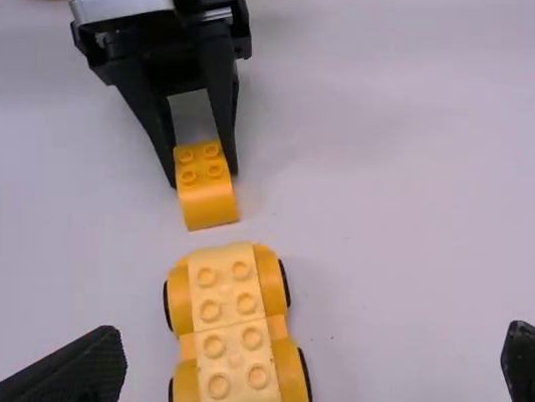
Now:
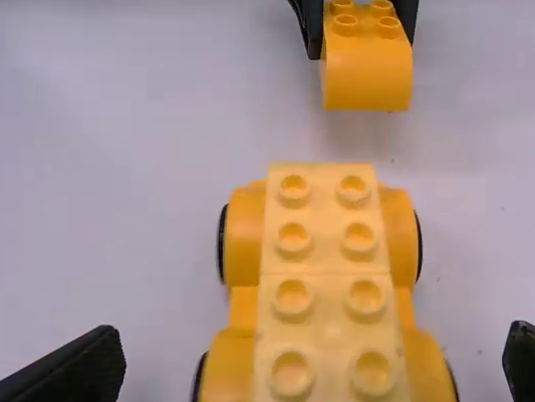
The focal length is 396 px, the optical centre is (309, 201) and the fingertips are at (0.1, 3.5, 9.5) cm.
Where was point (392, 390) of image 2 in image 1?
[268, 380]
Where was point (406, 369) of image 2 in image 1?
[275, 368]
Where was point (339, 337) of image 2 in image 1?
[239, 361]
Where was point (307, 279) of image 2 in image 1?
[219, 333]
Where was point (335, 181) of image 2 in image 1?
[229, 266]
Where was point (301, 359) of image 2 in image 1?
[222, 376]
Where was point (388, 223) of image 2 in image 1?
[263, 276]
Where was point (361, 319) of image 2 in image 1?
[250, 348]
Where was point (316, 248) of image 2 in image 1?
[222, 313]
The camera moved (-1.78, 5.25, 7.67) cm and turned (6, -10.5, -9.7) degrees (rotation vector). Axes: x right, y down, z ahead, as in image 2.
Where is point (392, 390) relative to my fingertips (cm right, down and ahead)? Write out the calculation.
Match in image 1: (268, 380)
Lens distortion: small
With the camera's turn undone = (268, 380) rotated by (-6, 10.5, 9.7) degrees = (306, 427)
Shift in x = 306 - 392 = -86 px
Pixels from centre = 306 - 309 = -3 px
Depth = (focal length * move right - pixels from centre * move ahead) / shift = (396 * (-1.78) - (-3) * 7.67) / (-86) = (-704.88 - (-23.01)) / (-86) = -681.87 / (-86) = 7.9 cm
Right of the camera = (x - centre x) * depth / focal length = (392 - 309) * 7.9 / 396 = 1.7 cm
Down from the camera = (y - centre y) * depth / focal length = (390 - 201) * 7.9 / 396 = 3.8 cm
From the fingertips = (right, down, depth) - fingertips = (1.7, 3.8, 7.9) - (0.1, 3.5, 9.5) = (1.6, 0.3, -1.6) cm
If I closed now, would that point be between the fingertips? yes
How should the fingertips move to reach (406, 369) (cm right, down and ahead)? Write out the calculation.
Match in image 1: (275, 368)
Lens distortion: small
With the camera's turn undone = (275, 368) rotated by (-6, 10.5, 9.7) degrees = (315, 416)
Shift in x = 315 - 406 = -91 px
Pixels from centre = 315 - 309 = 6 px
Depth = (focal length * move right - pixels from centre * move ahead) / shift = (396 * (-1.78) - 6 * 7.67) / (-91) = (-704.88 - 46.02) / (-91) = -750.9 / (-91) = 8.3 cm
Right of the camera = (x - centre x) * depth / focal length = (406 - 309) * 8.3 / 396 = 2.0 cm
Down from the camera = (y - centre y) * depth / focal length = (369 - 201) * 8.3 / 396 = 3.5 cm
From the fingertips = (right, down, depth) - fingertips = (2.0, 3.5, 8.3) - (0.1, 3.5, 9.5) = (1.9, 0.0, -1.2) cm
If I closed now, would that point be between the fingertips? yes
